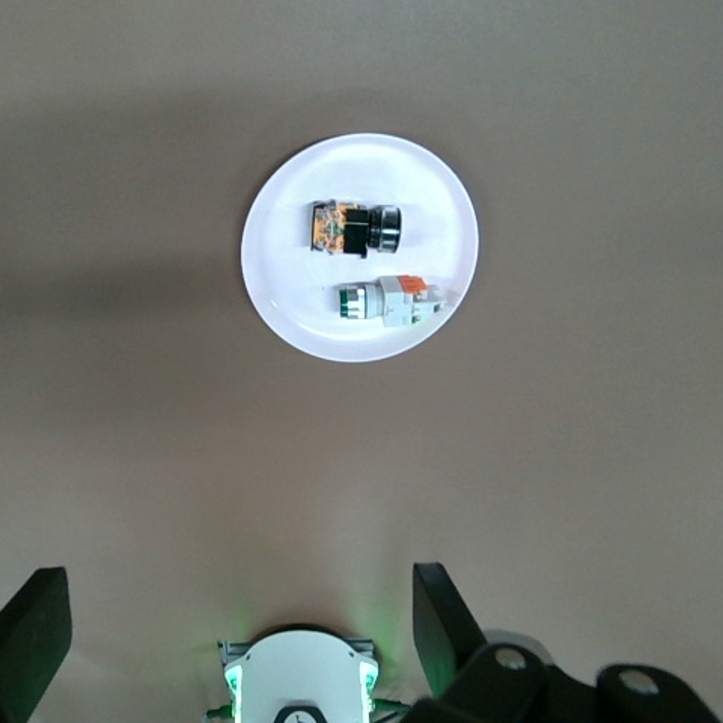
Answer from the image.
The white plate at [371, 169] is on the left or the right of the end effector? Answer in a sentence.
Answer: The white plate at [371, 169] is positioned to the gripper's right.
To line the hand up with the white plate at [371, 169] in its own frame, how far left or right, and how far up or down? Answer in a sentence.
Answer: The sideways and vertical offset from the gripper's axis to the white plate at [371, 169] is 3.2 in to the right and 6.8 in up.
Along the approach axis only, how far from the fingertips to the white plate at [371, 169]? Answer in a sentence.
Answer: The forward offset of the white plate at [371, 169] from the gripper's fingertips along the tool axis is 11.5 in.
